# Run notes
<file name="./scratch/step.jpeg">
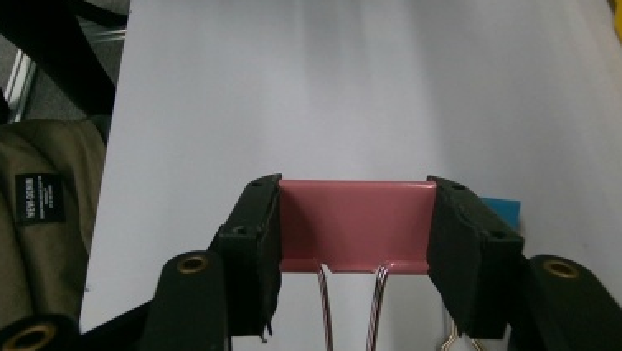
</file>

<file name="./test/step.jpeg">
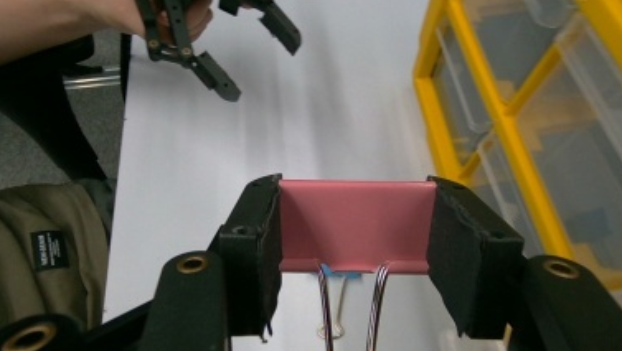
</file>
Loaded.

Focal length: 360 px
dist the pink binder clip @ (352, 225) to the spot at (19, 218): 45.4 cm.
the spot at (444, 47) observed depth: 30.5 cm.
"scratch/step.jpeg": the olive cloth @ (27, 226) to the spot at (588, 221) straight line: 36.2 cm.
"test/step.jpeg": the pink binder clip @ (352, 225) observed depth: 9.1 cm.
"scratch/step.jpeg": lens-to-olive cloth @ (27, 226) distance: 27.0 cm.
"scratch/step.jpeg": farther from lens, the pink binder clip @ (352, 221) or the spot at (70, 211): The spot at (70, 211).
